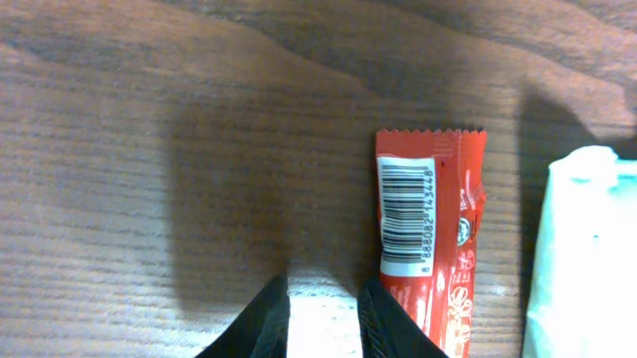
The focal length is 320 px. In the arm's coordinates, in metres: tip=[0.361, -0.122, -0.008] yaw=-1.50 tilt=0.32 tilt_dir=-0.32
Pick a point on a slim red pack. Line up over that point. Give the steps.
Slim red pack: at (430, 160)
Where the gripper would land: (316, 290)
Offset right in the picture ≈ 0.029 m
Offset up in the picture ≈ 0.040 m
Picture right, in the arm's axes = (cos(yaw), sin(yaw)) = (cos(-1.50), sin(-1.50)) = (0.071, -0.997)
Picture up, in the arm's axes = (-sin(yaw), cos(yaw)) = (0.997, 0.071)
Move = offset right * picture right + offset up * picture up = 0.029 * (0.071, -0.997) + 0.040 * (0.997, 0.071) = (0.042, -0.026) m
New position = tip + move = (0.361, -0.122) + (0.042, -0.026) = (0.403, -0.148) m
Length of the move = sqrt(0.042^2 + (-0.026)^2) = 0.049 m
Lined up before the move (within 0.02 m)? 0.049 >= 0.02, so no
